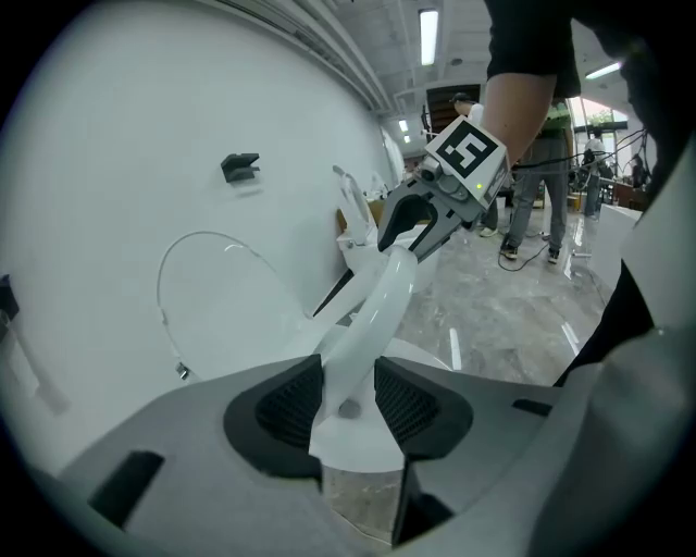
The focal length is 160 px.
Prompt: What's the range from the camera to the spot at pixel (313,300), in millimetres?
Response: 1135 mm

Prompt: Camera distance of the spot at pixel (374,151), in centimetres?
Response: 273.8 cm

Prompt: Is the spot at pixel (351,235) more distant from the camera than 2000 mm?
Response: no

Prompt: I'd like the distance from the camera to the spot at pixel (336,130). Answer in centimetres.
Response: 147.0 cm

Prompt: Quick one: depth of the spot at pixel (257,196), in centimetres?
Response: 74.3 cm

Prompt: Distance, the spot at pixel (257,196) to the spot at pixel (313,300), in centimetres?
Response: 74.4 cm

